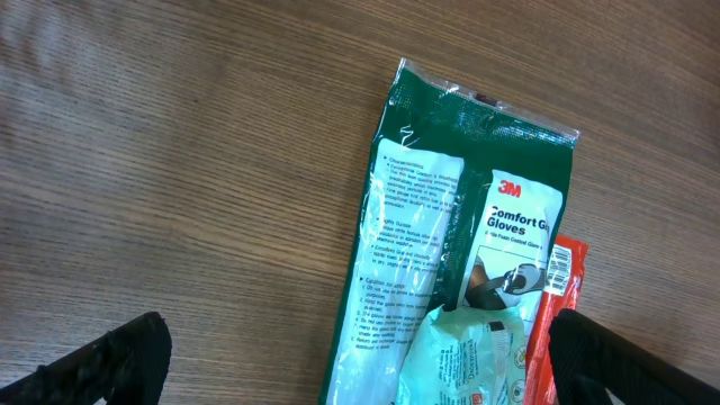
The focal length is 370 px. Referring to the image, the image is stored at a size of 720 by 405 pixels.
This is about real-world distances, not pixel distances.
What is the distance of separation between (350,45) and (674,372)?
0.20 metres

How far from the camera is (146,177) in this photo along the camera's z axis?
0.18 m

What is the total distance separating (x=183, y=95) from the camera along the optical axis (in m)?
0.18

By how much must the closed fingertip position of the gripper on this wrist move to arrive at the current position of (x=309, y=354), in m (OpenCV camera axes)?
(-0.029, 0.051, 0.109)

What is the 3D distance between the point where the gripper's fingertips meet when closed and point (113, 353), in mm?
54

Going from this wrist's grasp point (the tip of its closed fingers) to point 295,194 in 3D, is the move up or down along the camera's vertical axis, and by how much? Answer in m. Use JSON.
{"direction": "up", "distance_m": 0.039}

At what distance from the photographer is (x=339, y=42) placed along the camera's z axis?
0.21 m

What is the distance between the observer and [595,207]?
0.838 feet

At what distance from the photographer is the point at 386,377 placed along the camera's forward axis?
19.8cm

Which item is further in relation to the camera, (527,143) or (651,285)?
(651,285)

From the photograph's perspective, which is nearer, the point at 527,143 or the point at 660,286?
the point at 527,143

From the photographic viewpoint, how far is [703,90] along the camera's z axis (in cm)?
27.9

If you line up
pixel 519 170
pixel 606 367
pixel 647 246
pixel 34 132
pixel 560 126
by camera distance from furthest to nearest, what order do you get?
pixel 647 246, pixel 560 126, pixel 519 170, pixel 34 132, pixel 606 367

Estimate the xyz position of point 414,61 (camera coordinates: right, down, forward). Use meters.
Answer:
(0.031, -0.085, 0.218)

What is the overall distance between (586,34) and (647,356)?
25.3cm

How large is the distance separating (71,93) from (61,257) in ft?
0.26

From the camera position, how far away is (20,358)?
169mm

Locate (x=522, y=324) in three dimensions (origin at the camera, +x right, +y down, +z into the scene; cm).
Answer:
(9.3, 7.1, 21.2)

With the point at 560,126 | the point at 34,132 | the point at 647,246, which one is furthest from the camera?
the point at 647,246

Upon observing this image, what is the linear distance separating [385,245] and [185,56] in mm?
142

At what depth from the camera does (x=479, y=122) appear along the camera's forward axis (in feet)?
0.71

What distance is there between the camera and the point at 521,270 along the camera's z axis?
223 millimetres

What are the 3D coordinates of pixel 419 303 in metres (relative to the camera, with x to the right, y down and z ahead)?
(0.032, 0.056, 0.205)

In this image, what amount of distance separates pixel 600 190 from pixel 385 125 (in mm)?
167

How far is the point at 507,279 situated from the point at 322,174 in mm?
128

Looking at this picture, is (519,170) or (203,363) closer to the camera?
(203,363)

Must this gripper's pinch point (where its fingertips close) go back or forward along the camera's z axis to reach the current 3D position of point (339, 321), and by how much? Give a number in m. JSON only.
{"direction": "forward", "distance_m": 0.100}
